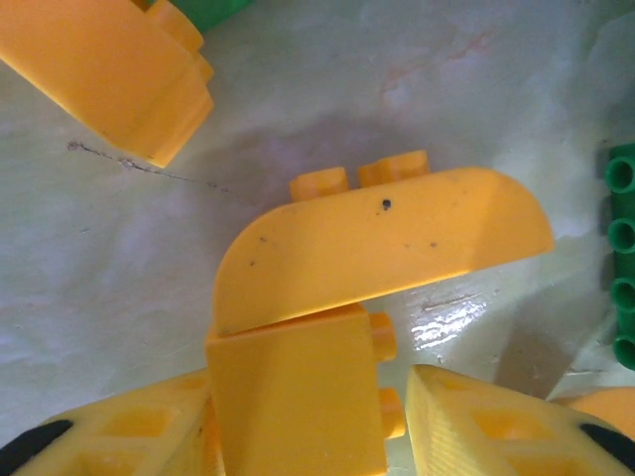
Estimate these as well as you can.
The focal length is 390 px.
<question>Length of the straight line joining the spot at pixel <477, 209> and the orange-yellow brick at pixel <288, 421> (mm)? Number only.</question>
<answer>50</answer>
<question>Length of the straight line joining the spot at pixel <413, 129> and the spot at pixel <1, 258> (mm)? Number only.</question>
<answer>102</answer>
<question>Length of the straight line joining the spot at pixel <16, 166> and the spot at pixel <528, 402> (mm)? Number only.</question>
<answer>116</answer>
<question>Length of the straight line joining the spot at pixel <323, 381> and the spot at pixel <494, 172> (mm)? Number only.</question>
<answer>48</answer>
<question>What's the depth of the spot at pixel <413, 129> in this frame (mm)? Number only.</question>
<answer>99</answer>
<question>How far is the orange-yellow brick at pixel <288, 421> from where the picture was taken (mm)? Number only.</question>
<answer>69</answer>
<question>Are the camera and the spot at pixel <16, 166> separated by more than 41 mm?</question>
<answer>yes</answer>
